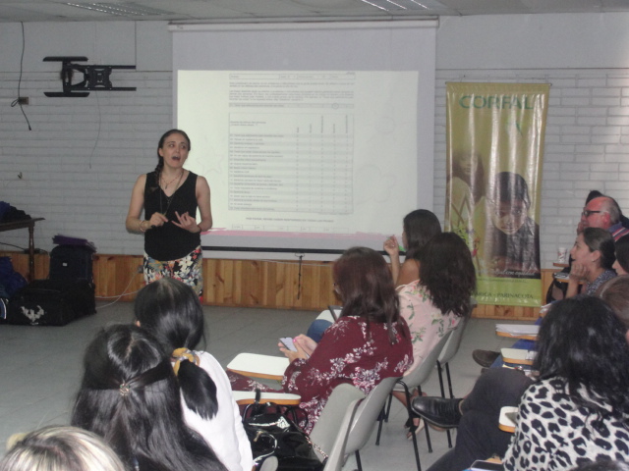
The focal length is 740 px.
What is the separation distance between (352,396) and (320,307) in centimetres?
491

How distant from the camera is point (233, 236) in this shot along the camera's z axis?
23.4 ft

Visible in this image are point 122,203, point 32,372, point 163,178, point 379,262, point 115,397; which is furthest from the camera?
point 122,203

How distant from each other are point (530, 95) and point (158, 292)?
5.33m

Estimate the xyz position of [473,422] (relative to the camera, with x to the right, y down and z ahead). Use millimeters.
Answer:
(595, 701, 2756)

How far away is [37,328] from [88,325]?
1.43ft

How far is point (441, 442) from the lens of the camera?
399 cm

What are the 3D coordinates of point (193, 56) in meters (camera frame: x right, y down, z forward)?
(-1.16, -1.72, 7.06)

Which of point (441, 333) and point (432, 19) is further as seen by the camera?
point (432, 19)

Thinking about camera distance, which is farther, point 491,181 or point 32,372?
point 491,181

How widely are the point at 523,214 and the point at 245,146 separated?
2677mm

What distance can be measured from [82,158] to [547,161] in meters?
4.63

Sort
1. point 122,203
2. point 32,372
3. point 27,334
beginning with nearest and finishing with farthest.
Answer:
point 32,372 → point 27,334 → point 122,203

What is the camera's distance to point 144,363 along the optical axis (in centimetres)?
141

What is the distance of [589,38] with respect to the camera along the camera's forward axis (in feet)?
21.6

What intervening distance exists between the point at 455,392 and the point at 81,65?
5.01 metres

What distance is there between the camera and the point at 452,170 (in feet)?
22.6

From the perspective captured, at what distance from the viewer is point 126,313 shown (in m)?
7.09

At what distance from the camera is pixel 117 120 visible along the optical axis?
7.48 m

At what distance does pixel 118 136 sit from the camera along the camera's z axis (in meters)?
7.49

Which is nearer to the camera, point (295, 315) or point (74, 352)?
point (74, 352)

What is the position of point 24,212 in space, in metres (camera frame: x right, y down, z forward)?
(-2.91, -0.23, 7.38)

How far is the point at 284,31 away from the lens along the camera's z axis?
6.92 m
